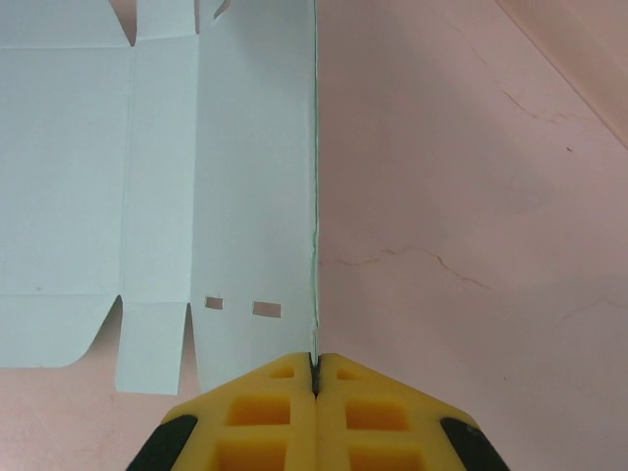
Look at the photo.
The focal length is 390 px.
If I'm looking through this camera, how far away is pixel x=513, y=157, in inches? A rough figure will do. 13 in
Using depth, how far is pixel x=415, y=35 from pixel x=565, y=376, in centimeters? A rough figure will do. 30 cm
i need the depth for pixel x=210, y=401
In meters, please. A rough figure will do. 0.07 m
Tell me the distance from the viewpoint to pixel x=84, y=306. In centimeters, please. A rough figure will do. 22 cm
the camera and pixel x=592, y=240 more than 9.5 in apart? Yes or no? yes
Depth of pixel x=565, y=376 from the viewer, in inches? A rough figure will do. 12 in
